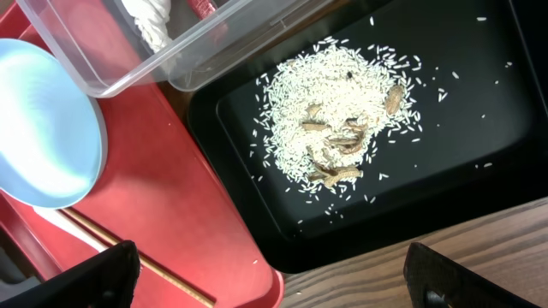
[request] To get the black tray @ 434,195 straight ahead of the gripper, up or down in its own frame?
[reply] In gripper coordinates, pointing straight at the black tray @ 434,195 requires the gripper to move down.
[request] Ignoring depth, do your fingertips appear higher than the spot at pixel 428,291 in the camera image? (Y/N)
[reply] Y.
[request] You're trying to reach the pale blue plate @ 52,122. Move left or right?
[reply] The side of the gripper that the pale blue plate @ 52,122 is on is the left.
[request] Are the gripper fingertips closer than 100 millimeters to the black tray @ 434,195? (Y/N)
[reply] N
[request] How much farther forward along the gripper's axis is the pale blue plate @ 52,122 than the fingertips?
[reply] The forward distance from the fingertips along the tool axis to the pale blue plate @ 52,122 is 217 millimeters.
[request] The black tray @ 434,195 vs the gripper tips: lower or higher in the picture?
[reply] In the picture, the black tray @ 434,195 appears higher than the gripper tips.
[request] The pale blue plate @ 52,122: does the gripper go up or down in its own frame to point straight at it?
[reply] In the gripper frame, the vertical direction toward the pale blue plate @ 52,122 is down.
